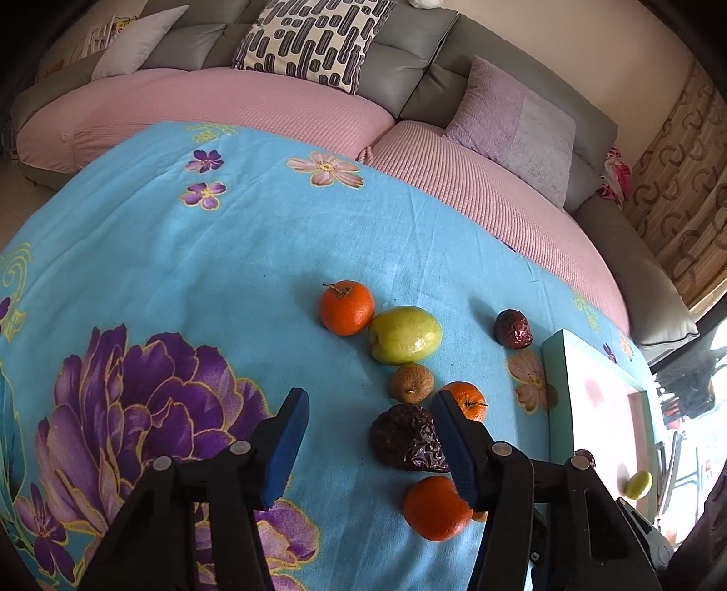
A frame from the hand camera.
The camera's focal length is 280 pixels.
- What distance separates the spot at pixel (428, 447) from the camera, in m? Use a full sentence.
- The range from the camera to the spot at pixel (428, 447) is 0.131 m.
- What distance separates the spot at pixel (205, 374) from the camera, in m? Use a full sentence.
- The range from the camera to the spot at pixel (205, 374) is 0.131 m.
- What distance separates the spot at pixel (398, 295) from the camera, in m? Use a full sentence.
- The range from the camera to the spot at pixel (398, 295) is 0.218 m.
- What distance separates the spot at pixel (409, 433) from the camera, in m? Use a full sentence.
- The range from the camera to the spot at pixel (409, 433) is 0.130 m.
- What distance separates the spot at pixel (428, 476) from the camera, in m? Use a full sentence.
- The range from the camera to the spot at pixel (428, 476) is 0.146 m.
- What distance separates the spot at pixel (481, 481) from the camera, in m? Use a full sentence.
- The range from the camera to the spot at pixel (481, 481) is 0.067 m.
